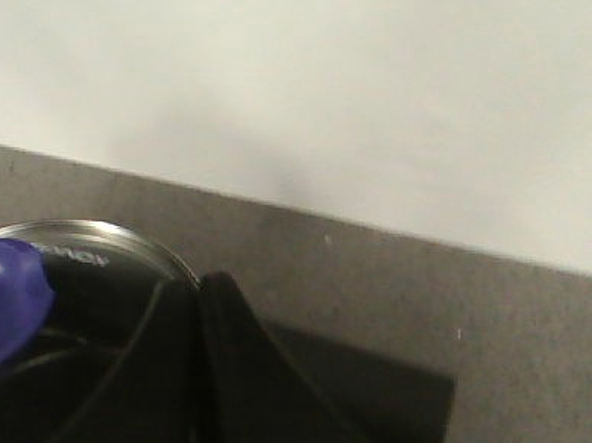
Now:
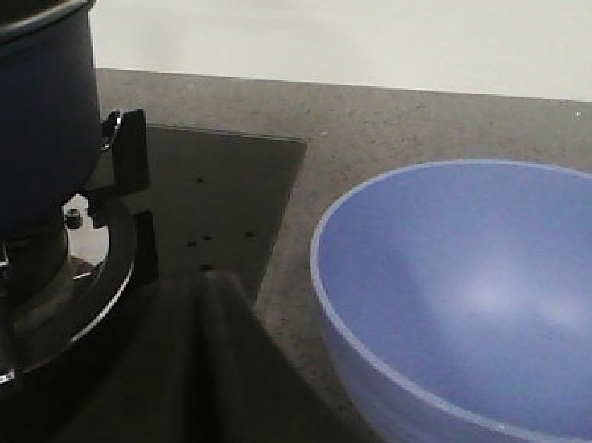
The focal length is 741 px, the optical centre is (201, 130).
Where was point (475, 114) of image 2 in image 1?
out of view
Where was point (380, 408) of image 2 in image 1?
out of view
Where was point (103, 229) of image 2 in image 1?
out of view
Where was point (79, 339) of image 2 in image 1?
out of view
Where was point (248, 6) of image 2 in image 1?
[393, 168]
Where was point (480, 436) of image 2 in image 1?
out of view
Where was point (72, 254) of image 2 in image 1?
out of view
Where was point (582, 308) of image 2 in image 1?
out of view
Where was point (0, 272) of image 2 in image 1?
out of view
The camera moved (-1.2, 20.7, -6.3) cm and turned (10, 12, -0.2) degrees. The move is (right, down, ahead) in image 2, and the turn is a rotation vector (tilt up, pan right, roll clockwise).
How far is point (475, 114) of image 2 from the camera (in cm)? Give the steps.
Same point in image 1: out of view, so can't triangulate
Depth by eye ≈ 51.1 cm
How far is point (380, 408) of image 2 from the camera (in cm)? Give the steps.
Same point in image 1: out of view, so can't triangulate
Depth by eye ≈ 23.1 cm
